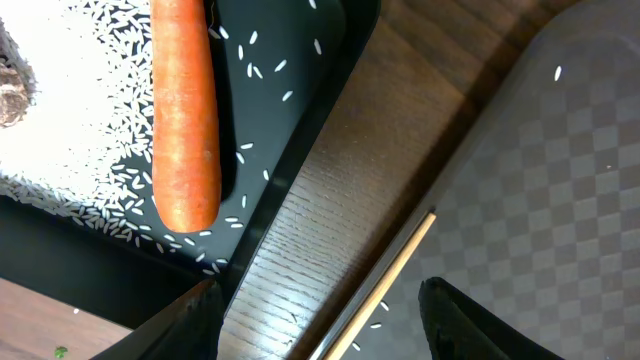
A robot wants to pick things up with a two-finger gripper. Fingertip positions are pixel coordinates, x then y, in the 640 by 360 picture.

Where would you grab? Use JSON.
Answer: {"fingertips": [[230, 236], [273, 266]]}

